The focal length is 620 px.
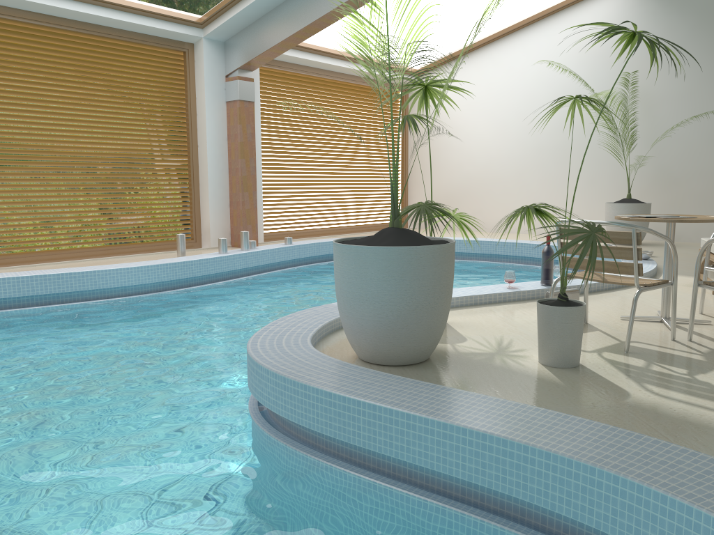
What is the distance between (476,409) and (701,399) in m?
1.10

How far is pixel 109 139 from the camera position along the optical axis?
847 centimetres

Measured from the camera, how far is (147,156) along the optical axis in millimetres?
8914

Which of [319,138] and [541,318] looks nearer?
[541,318]

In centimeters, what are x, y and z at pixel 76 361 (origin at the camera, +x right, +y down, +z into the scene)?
(-194, 65, 427)

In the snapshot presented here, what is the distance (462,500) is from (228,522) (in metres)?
0.88

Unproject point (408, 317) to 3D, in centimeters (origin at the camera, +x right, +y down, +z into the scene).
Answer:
(26, 25, 309)

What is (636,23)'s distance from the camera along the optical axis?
10.1 meters

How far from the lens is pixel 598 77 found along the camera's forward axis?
34.6 ft

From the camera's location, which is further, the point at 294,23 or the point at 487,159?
the point at 487,159

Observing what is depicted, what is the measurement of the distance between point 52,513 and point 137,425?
0.84 metres

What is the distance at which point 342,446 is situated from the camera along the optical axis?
275 centimetres

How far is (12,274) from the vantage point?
20.3 ft

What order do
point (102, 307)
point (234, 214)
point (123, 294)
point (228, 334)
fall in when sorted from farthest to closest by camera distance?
1. point (234, 214)
2. point (123, 294)
3. point (102, 307)
4. point (228, 334)

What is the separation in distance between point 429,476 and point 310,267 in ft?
22.3

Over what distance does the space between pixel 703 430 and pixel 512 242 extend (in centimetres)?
706

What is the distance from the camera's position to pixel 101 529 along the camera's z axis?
2.19 meters

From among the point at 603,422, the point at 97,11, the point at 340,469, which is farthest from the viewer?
the point at 97,11

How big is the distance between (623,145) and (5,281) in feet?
28.3

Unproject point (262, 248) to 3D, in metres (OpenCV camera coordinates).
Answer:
(-1.31, -0.27, 8.56)

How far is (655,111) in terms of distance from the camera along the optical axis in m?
10.0

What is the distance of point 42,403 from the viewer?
11.3 ft
